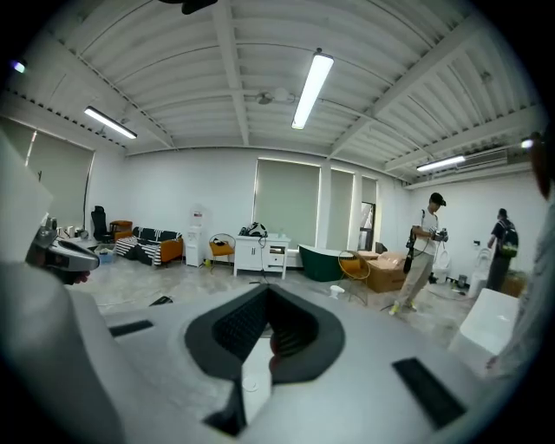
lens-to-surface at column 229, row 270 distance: 8.4 feet.
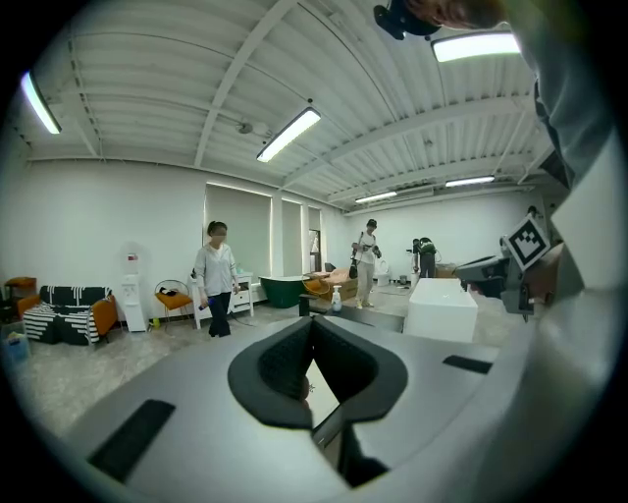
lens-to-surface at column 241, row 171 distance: 8.6 feet.
